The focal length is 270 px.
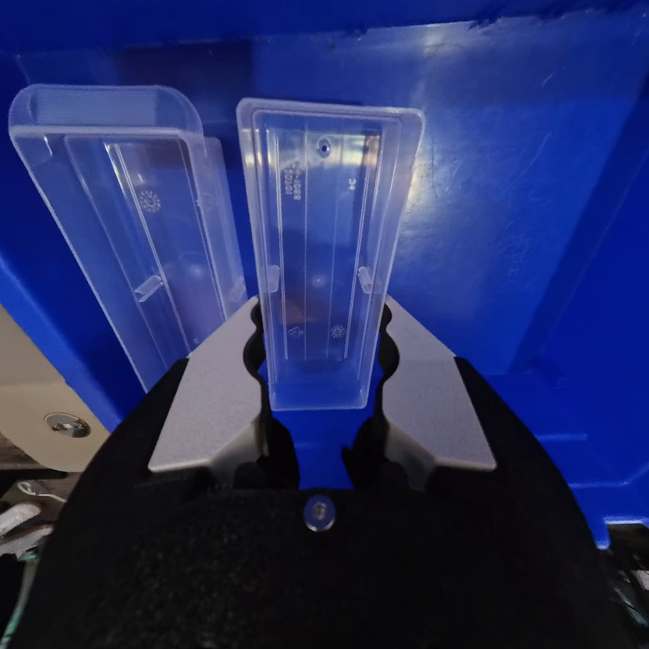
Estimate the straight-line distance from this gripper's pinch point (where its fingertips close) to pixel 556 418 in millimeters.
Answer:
167

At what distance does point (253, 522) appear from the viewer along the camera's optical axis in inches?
1.89

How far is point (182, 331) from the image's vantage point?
17.5 centimetres

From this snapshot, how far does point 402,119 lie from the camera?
10.2cm

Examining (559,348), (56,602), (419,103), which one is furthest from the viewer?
(559,348)

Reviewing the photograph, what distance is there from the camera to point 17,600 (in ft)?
5.374

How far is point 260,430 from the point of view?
0.234 feet

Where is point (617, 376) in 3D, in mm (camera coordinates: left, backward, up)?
(-155, -144, -27)

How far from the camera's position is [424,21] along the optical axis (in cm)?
9.8

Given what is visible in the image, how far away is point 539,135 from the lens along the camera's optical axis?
120mm

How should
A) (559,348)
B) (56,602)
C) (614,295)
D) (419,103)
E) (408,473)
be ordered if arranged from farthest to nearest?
(559,348) > (614,295) > (419,103) > (408,473) > (56,602)

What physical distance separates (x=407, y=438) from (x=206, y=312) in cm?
14.5

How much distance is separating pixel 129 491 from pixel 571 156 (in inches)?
7.91

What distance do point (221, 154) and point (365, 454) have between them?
0.170 metres

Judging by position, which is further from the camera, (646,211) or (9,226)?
(646,211)

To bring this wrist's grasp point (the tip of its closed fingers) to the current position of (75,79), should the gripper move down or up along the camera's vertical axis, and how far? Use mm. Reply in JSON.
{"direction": "up", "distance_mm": 82}

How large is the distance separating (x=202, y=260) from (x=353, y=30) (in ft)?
0.387

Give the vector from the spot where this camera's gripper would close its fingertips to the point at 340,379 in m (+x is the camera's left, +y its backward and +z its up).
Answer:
(-0.010, -0.002, -0.046)

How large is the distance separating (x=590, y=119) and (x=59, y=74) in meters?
0.218

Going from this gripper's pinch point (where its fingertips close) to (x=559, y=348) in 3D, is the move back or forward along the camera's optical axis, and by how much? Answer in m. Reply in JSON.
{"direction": "forward", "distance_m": 0.025}

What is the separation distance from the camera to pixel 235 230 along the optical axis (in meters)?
0.142

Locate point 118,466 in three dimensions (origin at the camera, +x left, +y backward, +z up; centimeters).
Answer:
(4.6, -6.1, -3.2)

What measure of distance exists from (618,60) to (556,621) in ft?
0.587

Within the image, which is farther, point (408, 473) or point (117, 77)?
point (117, 77)

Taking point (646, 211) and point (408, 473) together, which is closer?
point (408, 473)

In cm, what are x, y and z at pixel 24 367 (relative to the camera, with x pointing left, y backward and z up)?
(21.7, -19.7, -3.1)

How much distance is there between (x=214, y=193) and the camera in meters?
0.116
